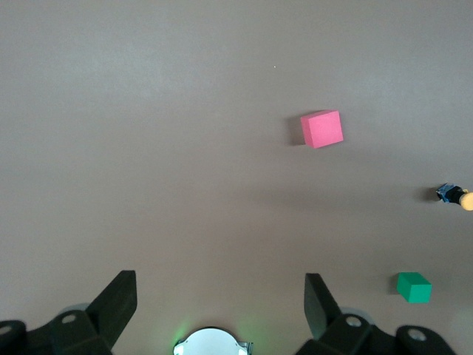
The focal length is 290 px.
Aligning with the pink cube seen at (321, 126). Lateral correction? Vertical correction?
Answer:
16.6 centimeters to the right / 13.2 centimeters up
Ignoring left-right and up-down, how far ahead of the fingers along the tool axis is the pink cube seen at (321, 126)?
Answer:
about 39.3 centimeters
